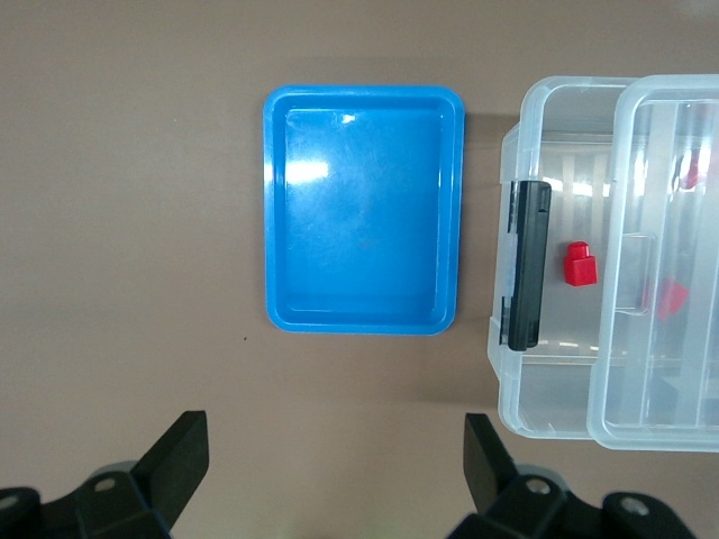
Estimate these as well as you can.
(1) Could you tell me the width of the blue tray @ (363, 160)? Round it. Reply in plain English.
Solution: The estimated width of the blue tray @ (363, 160) is 0.26m.
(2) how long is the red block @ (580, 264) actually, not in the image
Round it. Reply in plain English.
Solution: The true length of the red block @ (580, 264), not its pixel size, is 0.06m.
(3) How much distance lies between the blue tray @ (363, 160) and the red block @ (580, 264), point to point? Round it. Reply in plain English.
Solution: The Euclidean distance from the blue tray @ (363, 160) to the red block @ (580, 264) measures 0.33m.
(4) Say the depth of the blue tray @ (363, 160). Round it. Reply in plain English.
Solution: Along the camera's viewing axis, the blue tray @ (363, 160) is 0.61m out.
